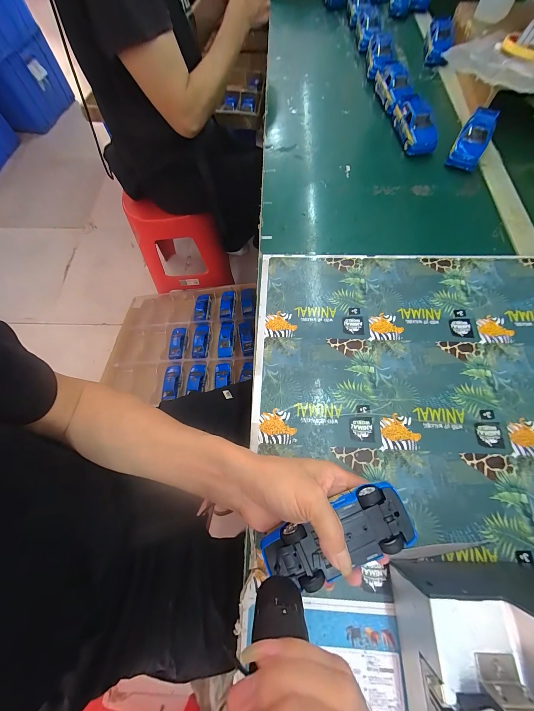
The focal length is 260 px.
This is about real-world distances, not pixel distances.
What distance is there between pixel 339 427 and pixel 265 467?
0.394 feet

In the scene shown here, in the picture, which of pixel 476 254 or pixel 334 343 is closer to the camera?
pixel 334 343

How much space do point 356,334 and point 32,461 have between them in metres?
0.418

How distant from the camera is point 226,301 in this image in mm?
949

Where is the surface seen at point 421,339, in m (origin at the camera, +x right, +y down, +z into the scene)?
(0.208, -0.021, 0.350)

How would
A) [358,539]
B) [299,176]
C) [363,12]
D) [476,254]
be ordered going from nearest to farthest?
1. [358,539]
2. [476,254]
3. [299,176]
4. [363,12]

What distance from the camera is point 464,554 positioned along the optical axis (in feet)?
0.857

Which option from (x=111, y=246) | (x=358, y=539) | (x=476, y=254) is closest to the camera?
(x=358, y=539)

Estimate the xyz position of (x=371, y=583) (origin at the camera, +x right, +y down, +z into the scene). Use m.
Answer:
(0.102, 0.224, 0.256)

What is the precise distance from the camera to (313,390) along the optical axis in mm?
330

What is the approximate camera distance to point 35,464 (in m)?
0.295

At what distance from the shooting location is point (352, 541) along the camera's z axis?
8.73 inches

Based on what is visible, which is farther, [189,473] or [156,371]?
[156,371]

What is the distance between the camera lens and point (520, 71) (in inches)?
17.98

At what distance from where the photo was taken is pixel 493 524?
0.888 feet

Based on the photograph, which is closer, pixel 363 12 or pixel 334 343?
pixel 334 343

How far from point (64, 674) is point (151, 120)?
1009mm

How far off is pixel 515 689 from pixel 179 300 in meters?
1.090

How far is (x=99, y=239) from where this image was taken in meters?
1.501

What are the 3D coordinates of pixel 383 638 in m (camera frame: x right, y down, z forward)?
(0.107, 0.262, 0.241)

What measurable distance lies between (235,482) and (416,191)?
1.747 ft

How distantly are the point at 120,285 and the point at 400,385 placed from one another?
5.732 ft

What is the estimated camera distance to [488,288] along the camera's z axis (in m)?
0.375
